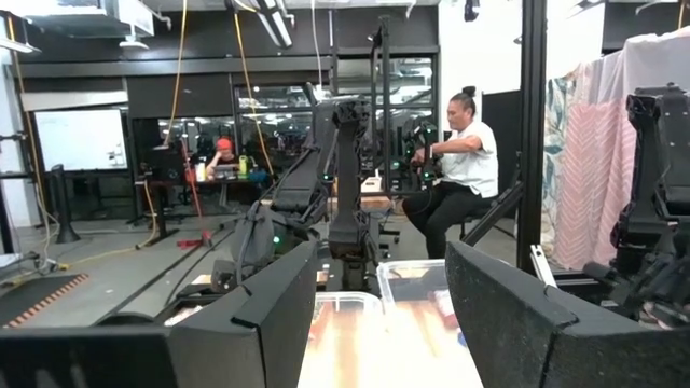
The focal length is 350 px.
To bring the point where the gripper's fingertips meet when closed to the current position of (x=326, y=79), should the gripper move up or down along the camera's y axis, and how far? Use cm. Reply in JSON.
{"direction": "up", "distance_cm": 149.9}

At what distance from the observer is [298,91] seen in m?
4.459

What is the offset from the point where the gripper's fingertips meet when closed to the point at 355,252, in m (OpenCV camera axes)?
(0.003, 0.093, 0.596)

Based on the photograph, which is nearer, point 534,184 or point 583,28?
point 534,184

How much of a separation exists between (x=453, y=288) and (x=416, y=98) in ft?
15.276

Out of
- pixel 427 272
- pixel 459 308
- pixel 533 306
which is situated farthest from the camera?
pixel 427 272

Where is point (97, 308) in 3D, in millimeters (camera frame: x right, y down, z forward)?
(-1842, 818, 2527)

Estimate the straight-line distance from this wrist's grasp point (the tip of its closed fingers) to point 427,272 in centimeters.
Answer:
50.2

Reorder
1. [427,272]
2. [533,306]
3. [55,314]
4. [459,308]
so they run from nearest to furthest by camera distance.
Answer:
[533,306] < [459,308] < [427,272] < [55,314]

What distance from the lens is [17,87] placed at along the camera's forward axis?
418.3 centimetres

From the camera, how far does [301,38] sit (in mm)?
4314

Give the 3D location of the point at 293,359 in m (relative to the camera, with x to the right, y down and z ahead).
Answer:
(-0.013, 0.037, 0.080)

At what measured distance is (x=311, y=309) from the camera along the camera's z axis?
9.6cm

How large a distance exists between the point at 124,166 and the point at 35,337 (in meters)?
5.083

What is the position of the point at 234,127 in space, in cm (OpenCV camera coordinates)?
(-145.4, -88.6, 443.2)

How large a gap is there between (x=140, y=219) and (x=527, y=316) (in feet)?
17.626

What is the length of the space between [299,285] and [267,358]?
21mm

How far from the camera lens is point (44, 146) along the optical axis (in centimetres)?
417.6

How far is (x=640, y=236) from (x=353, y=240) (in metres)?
0.641

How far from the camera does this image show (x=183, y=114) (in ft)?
14.313

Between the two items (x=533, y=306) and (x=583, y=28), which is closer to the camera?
(x=533, y=306)

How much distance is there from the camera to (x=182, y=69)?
429.9 cm

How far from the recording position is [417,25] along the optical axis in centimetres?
437.7

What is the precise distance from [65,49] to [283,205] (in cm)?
520.8

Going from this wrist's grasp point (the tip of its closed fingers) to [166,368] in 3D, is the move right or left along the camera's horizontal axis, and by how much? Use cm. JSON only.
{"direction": "left", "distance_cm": 2.9}

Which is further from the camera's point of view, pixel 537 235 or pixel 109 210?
pixel 109 210

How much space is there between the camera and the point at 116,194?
15.050ft
